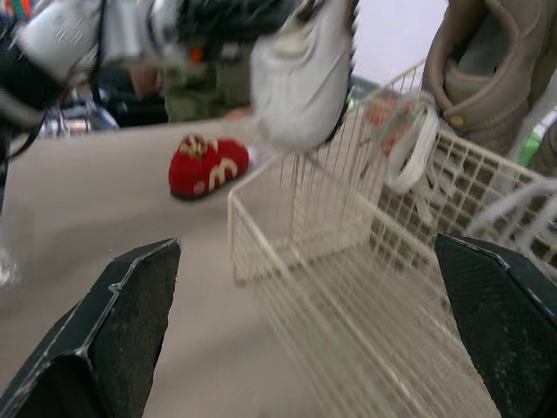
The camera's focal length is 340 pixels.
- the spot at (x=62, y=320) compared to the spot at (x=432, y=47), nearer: The spot at (x=62, y=320)
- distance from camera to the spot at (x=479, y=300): 7.8 centimeters
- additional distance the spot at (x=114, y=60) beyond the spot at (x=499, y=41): 5.9 centimeters
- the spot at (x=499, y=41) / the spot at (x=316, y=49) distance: 11.9 centimeters
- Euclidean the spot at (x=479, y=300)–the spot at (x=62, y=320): 8.7 centimeters
